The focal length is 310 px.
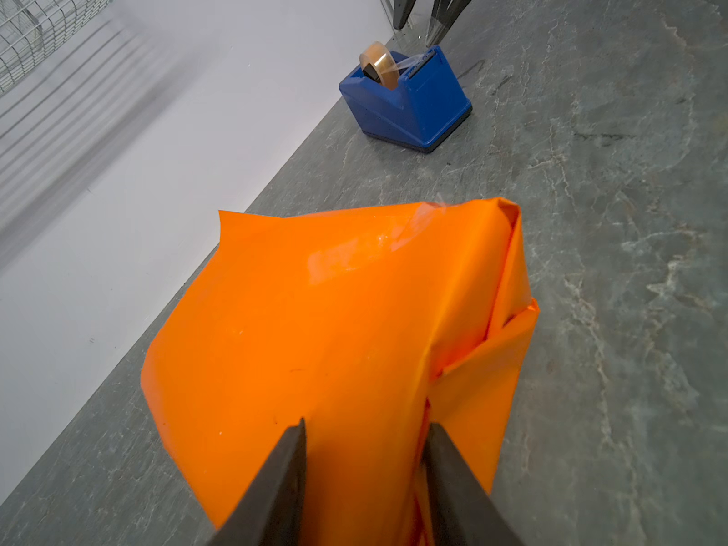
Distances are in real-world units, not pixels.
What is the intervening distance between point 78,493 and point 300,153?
0.487 metres

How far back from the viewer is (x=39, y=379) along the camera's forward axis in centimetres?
40.6

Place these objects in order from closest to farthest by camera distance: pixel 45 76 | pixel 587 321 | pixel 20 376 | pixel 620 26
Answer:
pixel 587 321
pixel 620 26
pixel 45 76
pixel 20 376

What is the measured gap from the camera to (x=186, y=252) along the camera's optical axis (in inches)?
19.04

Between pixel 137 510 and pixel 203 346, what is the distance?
18.2 cm

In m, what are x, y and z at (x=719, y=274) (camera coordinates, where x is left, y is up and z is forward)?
(-0.149, -0.001, 0.132)

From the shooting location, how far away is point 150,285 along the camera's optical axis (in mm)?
464

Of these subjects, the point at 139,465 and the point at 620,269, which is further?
the point at 139,465

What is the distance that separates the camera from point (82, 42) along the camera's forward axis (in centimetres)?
37.6

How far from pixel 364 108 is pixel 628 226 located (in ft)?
0.930

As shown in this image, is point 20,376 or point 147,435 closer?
point 147,435

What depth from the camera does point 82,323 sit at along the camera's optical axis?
42.4 cm

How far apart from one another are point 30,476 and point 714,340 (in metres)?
0.654

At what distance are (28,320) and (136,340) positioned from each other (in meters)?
0.120

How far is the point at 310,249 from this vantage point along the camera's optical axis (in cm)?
16.0

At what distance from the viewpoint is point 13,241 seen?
37.2cm

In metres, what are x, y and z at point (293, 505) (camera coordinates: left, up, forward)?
(0.019, -0.057, 0.082)

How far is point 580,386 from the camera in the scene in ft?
0.445

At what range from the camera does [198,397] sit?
14.9 centimetres

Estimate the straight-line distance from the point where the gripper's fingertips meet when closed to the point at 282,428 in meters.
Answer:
0.030

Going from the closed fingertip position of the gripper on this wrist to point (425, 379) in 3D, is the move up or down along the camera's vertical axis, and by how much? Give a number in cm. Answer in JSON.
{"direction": "up", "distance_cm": 2.2}

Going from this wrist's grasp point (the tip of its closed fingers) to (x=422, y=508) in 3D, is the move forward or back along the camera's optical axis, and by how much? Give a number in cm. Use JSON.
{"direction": "back", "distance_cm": 2.9}

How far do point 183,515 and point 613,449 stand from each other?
260 mm

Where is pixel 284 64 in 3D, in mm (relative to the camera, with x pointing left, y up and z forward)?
(141, 342, 532)

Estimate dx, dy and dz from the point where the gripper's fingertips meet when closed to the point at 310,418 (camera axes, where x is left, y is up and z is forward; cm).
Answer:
(1.5, 0.4, 0.9)

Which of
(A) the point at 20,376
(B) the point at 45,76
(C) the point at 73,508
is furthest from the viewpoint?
(A) the point at 20,376
